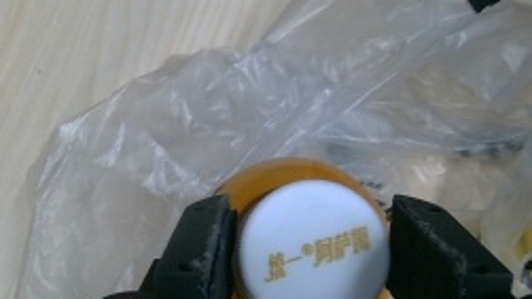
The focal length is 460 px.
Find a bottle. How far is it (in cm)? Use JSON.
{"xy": [310, 297], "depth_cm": 8.7}
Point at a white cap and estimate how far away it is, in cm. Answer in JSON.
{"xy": [312, 253], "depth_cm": 8.8}
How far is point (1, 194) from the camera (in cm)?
24.9
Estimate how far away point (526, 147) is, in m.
0.247
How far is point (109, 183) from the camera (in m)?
0.211
